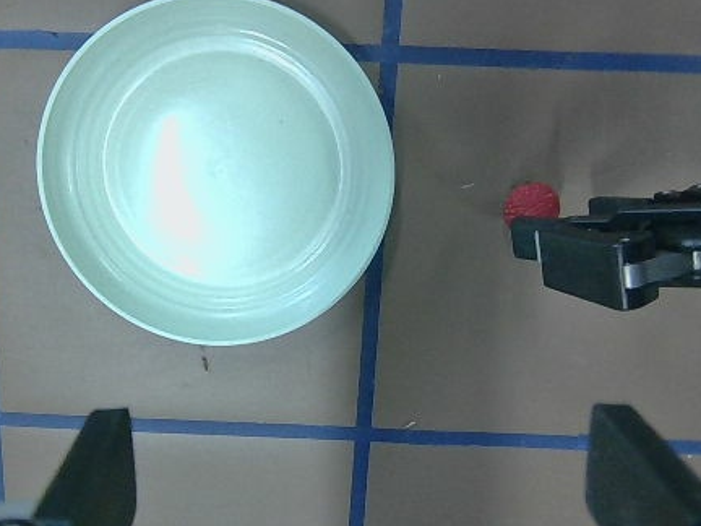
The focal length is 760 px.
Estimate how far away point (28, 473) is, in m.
0.50
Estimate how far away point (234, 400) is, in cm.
48.6
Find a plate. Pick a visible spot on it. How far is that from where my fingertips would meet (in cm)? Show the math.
Where the fingertips would meet: pixel (359, 425), depth ≈ 15.9 cm
Plate: pixel (215, 150), depth ≈ 43.8 cm
Forward = object depth - fingertip depth = 43.8 - 15.9 = 27.9 cm
Right of the fingertips ≈ -6.3 cm
Down from the fingertips ≈ -9.1 cm
Straight-line distance = sqrt(forward^2 + right^2 + down^2) = sqrt(27.9^2 + (-6.3)^2 + (-9.1)^2) = 30.0 cm
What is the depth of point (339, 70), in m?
0.41
